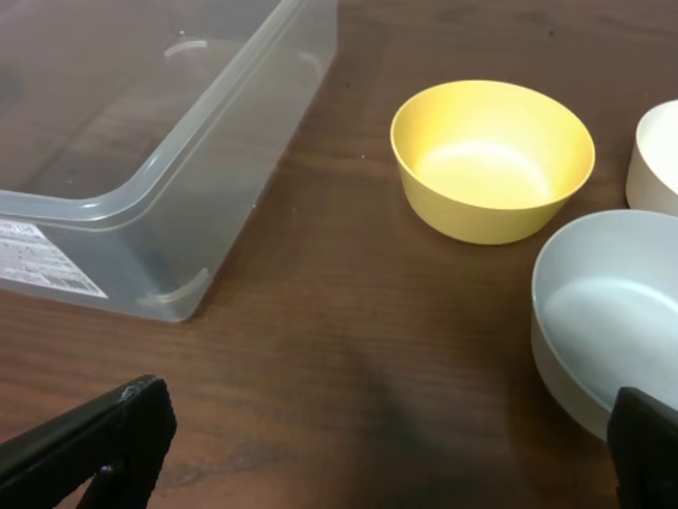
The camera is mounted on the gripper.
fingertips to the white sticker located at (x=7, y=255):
196 millimeters
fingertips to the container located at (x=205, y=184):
155 millimeters
